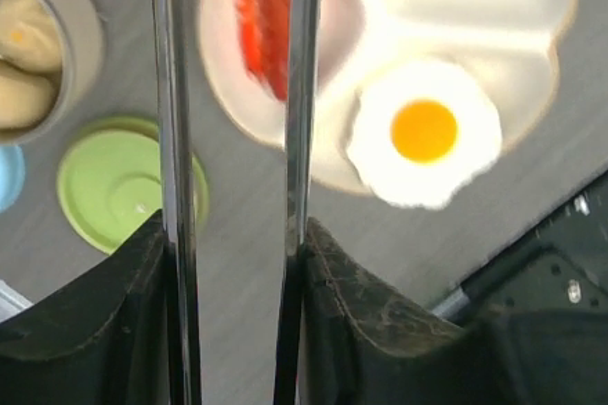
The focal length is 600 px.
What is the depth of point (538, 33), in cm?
33.2
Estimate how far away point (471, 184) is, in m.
0.409
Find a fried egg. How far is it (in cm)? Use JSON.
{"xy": [424, 145], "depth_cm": 36.3}
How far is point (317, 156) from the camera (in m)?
0.383
